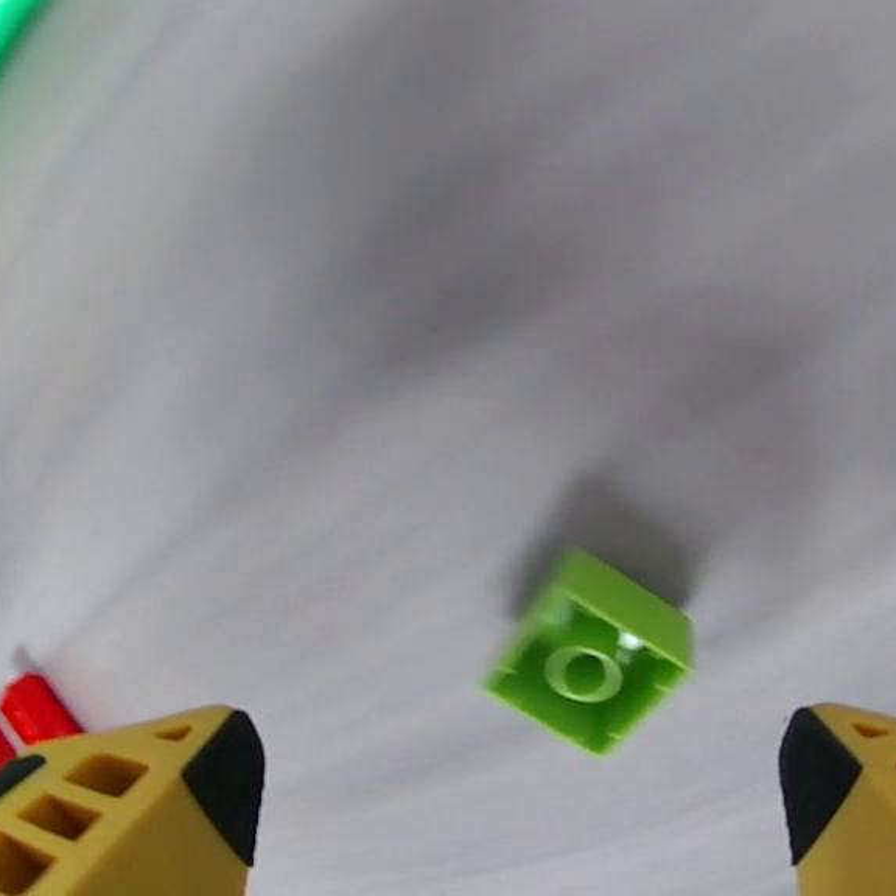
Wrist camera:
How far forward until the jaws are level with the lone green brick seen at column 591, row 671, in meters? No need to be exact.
Approx. 0.03 m.
